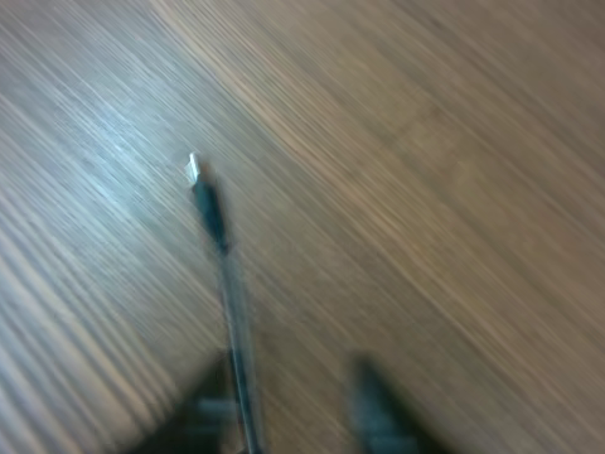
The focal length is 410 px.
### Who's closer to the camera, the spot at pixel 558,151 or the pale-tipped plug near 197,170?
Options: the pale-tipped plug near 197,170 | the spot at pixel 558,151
the pale-tipped plug near 197,170

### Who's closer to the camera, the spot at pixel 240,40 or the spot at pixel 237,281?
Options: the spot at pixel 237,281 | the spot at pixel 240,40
the spot at pixel 237,281

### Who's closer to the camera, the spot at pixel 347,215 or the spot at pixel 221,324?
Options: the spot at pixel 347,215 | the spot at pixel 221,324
the spot at pixel 221,324

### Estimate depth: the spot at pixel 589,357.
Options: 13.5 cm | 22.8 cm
22.8 cm

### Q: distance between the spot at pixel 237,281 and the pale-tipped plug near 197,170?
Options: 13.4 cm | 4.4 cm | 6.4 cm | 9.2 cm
6.4 cm

